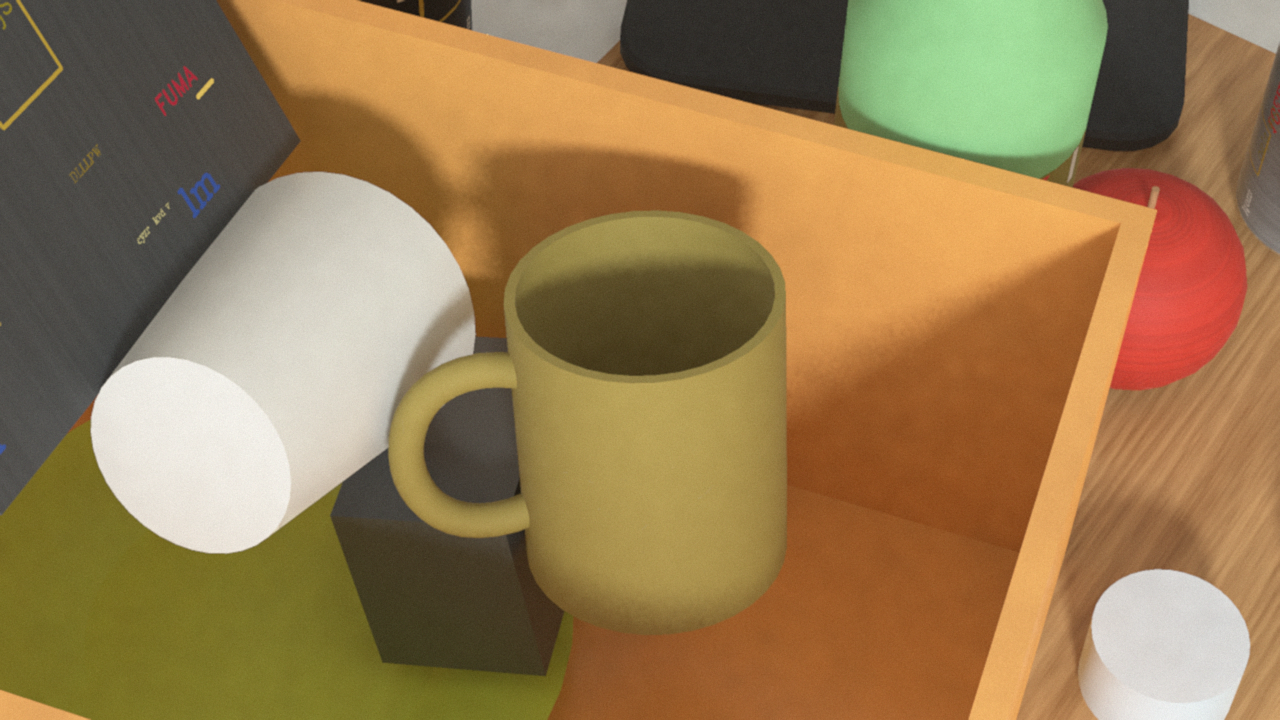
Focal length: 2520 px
Which is the more distant of pixel (x=687, y=403) and the cap located at (x=1163, y=650)?
Answer:
cap located at (x=1163, y=650)
Report the depth value at the cup located at (x=279, y=361). Report lengths in cm. Round it. Just the number.
Answer:
66
I'd like to know the distance between the cap located at (x=1163, y=650) and the mug located at (x=624, y=453). Report lengths in cm. Round it. Just the number.
Answer:
21
How far away from the viewer does pixel (x=1197, y=281) sit, in cm? Round it. Just the number.
Answer:
84
Determine whether the mug located at (x=624, y=453) is positioned at a distance of less than 100 centimetres from the camera. (Y/N)
Answer:
Y.
Work out which of pixel (x=539, y=475) and pixel (x=1083, y=656) is closer to the camera.
Answer:
pixel (x=539, y=475)
Camera distance of pixel (x=763, y=573), in cm? Round it. Just the number.
Answer:
72
Tell me the distance from the viewpoint to pixel (x=607, y=416). Report lengths in cm. Round it. Just the number.
Answer:
67
